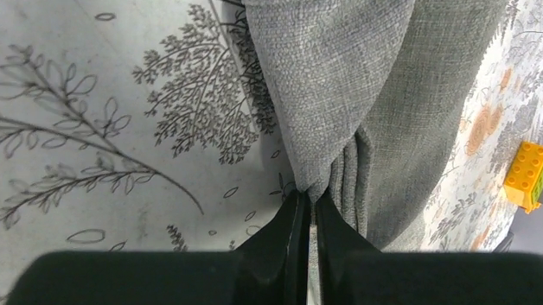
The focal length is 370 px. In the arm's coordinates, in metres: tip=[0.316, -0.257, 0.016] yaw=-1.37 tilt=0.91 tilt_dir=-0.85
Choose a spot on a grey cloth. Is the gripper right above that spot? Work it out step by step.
Grey cloth: pixel (373, 13)
Going straight down, the gripper lands at: (300, 188)
Error right in the image ≈ 0.011 m
Error up in the image ≈ 0.070 m
Image right, in the arm's axes = (cos(yaw), sin(yaw)) = (cos(-1.37), sin(-1.37)) = (0.199, -0.980)
Image up, in the arm's axes = (-sin(yaw), cos(yaw)) = (0.980, 0.199)
Move = error right * image right + error up * image up = 0.011 * (0.199, -0.980) + 0.070 * (0.980, 0.199) = (0.071, 0.003) m
New position = tip + move = (0.316, -0.257) + (0.071, 0.003) = (0.387, -0.254) m
Distance to move = sqrt(0.071^2 + 0.003^2) = 0.071 m
Lined up (within 0.02 m)? 0.071 >= 0.02, so no
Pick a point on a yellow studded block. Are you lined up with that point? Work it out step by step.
Yellow studded block: pixel (528, 171)
Going straight down, the gripper lands at: (300, 188)
Error right in the image ≈ 0.385 m
Error up in the image ≈ -0.151 m (as if seen from straight overhead; perspective puts the point's pixel above the landing spot)
Image right, in the arm's axes = (cos(yaw), sin(yaw)) = (cos(-1.37), sin(-1.37)) = (0.199, -0.980)
Image up, in the arm's axes = (-sin(yaw), cos(yaw)) = (0.980, 0.199)
Move = error right * image right + error up * image up = 0.385 * (0.199, -0.980) + (-0.151) * (0.980, 0.199) = (-0.071, -0.407) m
New position = tip + move = (0.316, -0.257) + (-0.071, -0.407) = (0.245, -0.664) m
Distance to move = sqrt((-0.071)^2 + (-0.407)^2) = 0.413 m
Lined up (within 0.02 m)? 0.413 >= 0.02, so no
